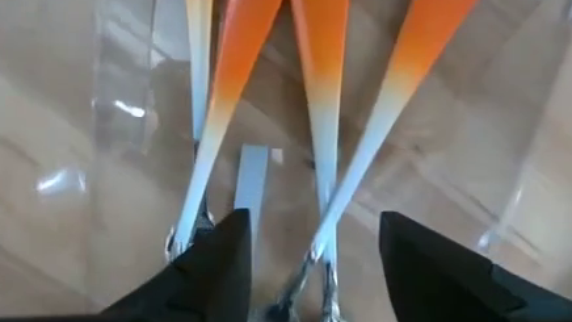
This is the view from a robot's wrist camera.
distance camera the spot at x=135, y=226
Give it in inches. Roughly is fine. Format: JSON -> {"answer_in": 6}
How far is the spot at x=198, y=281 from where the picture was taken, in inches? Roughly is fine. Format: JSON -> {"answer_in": 3}
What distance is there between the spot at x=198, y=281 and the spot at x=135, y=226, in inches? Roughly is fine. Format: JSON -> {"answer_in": 4}
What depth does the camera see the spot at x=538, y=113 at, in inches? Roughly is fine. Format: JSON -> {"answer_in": 6}
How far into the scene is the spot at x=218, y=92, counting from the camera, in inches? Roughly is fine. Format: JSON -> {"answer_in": 5}
